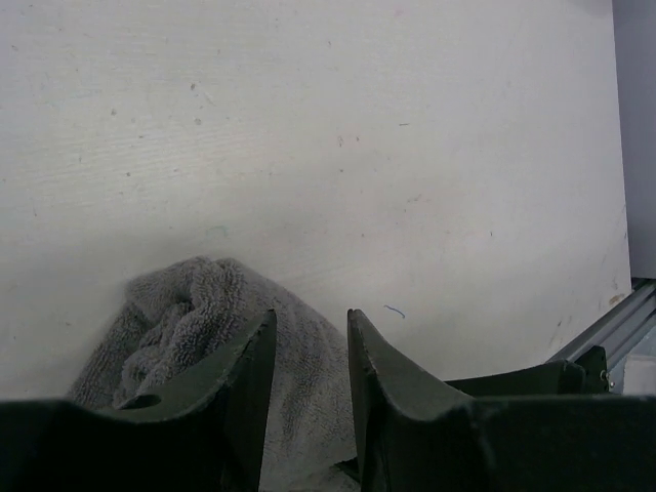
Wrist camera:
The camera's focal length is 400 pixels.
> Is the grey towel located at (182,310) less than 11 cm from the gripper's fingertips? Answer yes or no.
yes
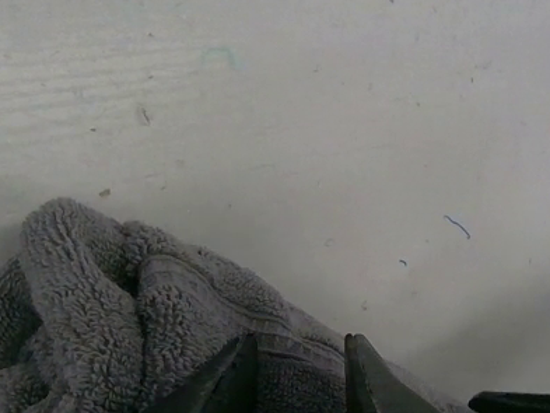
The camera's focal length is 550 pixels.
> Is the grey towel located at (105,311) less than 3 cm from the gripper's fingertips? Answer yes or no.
no
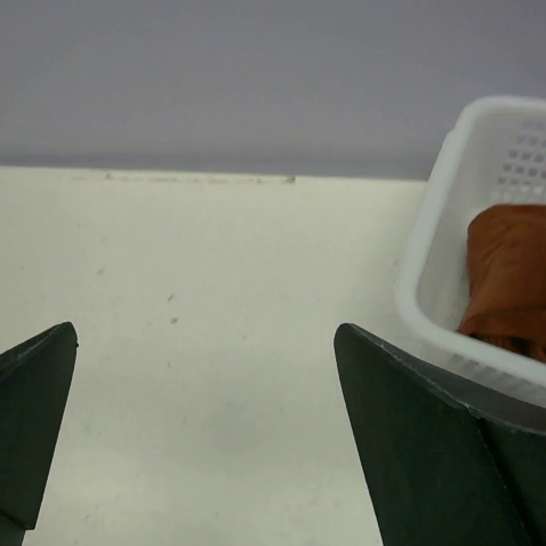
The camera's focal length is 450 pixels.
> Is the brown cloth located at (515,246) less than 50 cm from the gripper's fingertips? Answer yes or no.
yes
